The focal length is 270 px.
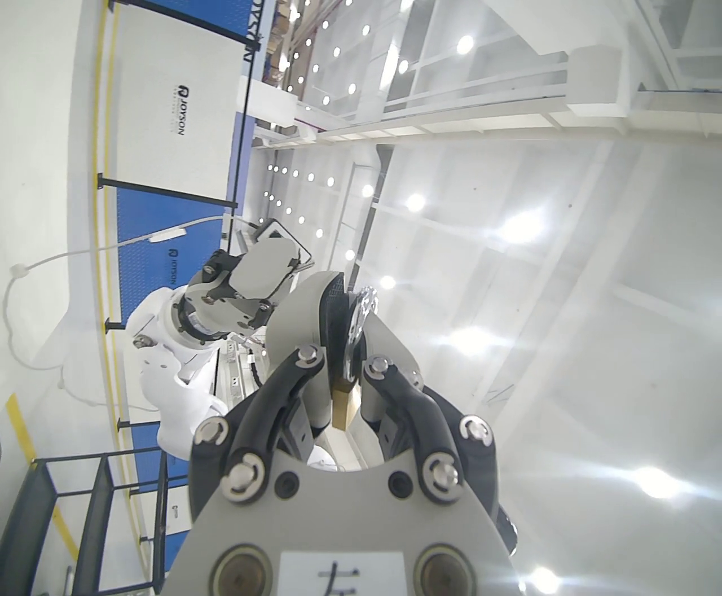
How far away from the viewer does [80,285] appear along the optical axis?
6.678 ft

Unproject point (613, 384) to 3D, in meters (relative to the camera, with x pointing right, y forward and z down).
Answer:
(4.996, 4.806, 1.632)

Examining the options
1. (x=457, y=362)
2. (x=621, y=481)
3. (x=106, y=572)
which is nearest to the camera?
(x=106, y=572)

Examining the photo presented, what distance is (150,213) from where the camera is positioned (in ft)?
8.044

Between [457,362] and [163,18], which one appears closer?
[163,18]

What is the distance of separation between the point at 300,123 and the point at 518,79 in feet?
26.518

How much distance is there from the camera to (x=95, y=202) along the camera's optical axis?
7.220 ft

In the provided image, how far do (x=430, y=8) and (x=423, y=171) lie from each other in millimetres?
5052

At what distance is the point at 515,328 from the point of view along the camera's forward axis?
6.482 metres

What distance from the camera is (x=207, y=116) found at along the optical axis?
229.5cm

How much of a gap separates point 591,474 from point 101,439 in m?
8.089

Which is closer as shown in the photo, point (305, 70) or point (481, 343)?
point (481, 343)

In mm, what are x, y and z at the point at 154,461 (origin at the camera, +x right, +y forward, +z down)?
(-2904, 3788, 2408)

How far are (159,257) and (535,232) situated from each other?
7197 mm

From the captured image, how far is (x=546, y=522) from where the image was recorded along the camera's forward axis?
562.8 centimetres

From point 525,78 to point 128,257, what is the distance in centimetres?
837.3

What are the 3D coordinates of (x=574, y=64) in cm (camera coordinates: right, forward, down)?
(297.5, 321.3, -311.1)

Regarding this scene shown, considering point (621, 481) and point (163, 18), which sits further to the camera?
point (621, 481)

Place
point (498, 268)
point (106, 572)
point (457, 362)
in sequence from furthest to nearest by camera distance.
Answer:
point (457, 362) → point (498, 268) → point (106, 572)

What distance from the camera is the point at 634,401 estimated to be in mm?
4504

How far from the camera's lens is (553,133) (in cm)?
537.2

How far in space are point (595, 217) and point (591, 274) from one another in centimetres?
113.4

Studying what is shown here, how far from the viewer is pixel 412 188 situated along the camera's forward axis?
29.554 feet
